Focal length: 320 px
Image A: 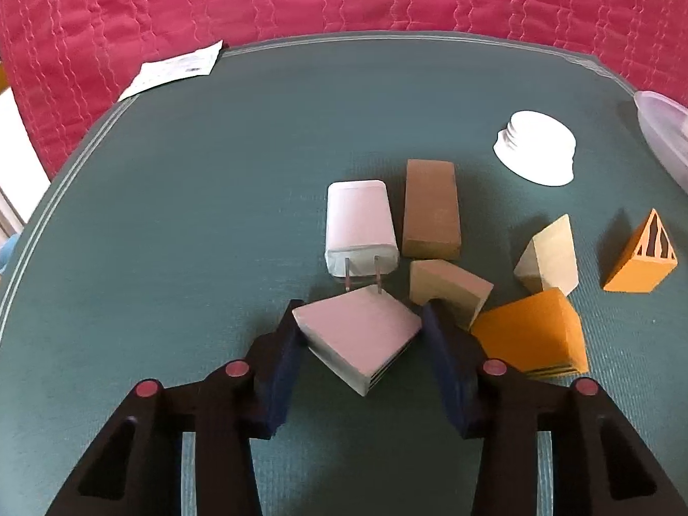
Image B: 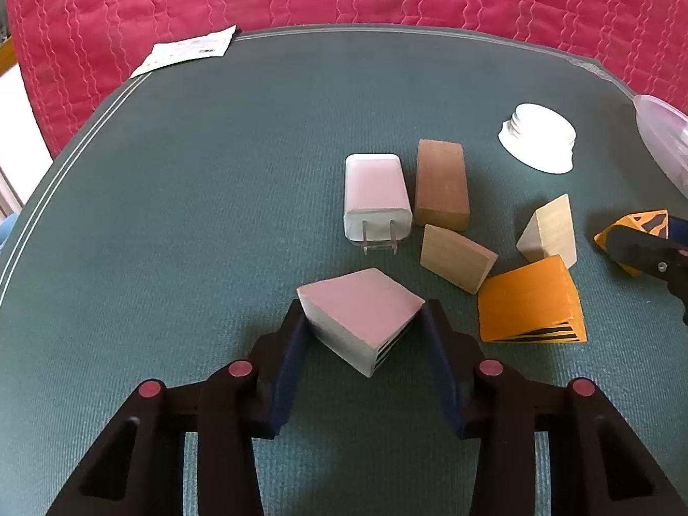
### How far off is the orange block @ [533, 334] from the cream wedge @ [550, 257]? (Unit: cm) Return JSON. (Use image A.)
{"result_cm": 4.1}

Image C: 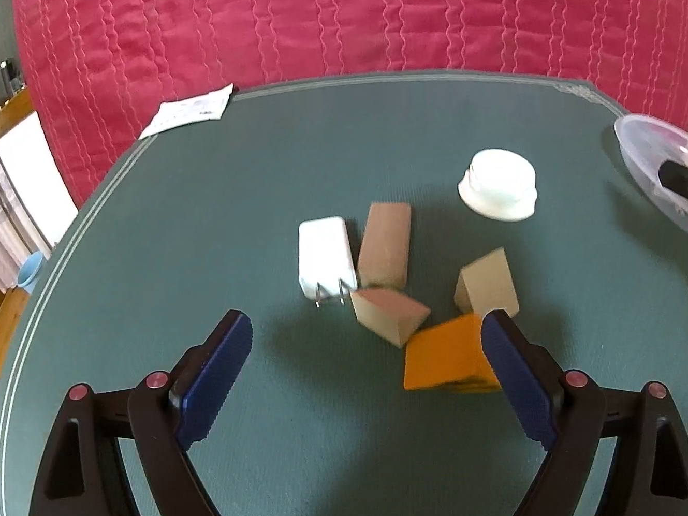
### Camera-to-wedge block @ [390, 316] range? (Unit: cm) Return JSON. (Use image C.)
{"result_cm": 14.2}

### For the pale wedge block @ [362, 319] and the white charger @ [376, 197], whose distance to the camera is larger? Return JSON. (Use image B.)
{"result": "white charger"}

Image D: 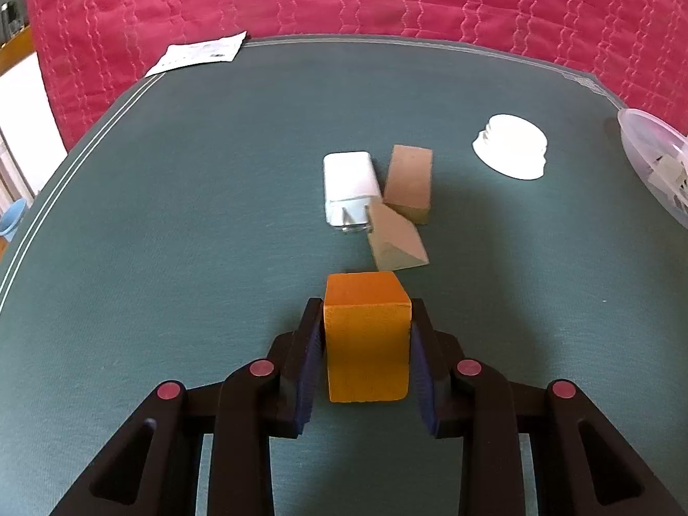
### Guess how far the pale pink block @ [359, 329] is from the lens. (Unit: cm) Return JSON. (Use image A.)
{"result_cm": 10.4}

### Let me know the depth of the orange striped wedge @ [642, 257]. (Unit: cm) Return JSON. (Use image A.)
{"result_cm": 11.1}

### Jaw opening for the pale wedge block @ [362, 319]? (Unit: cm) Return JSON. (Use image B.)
{"result_cm": 3.3}

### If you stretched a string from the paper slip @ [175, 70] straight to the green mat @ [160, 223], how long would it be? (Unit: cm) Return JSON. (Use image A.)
{"result_cm": 29.4}

